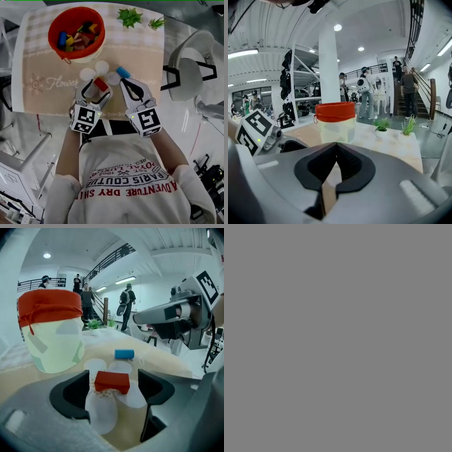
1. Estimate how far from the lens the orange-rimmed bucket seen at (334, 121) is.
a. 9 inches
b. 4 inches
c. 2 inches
a
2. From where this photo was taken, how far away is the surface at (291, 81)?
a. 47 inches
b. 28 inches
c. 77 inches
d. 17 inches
b
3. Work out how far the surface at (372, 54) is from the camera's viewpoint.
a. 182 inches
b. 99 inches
a
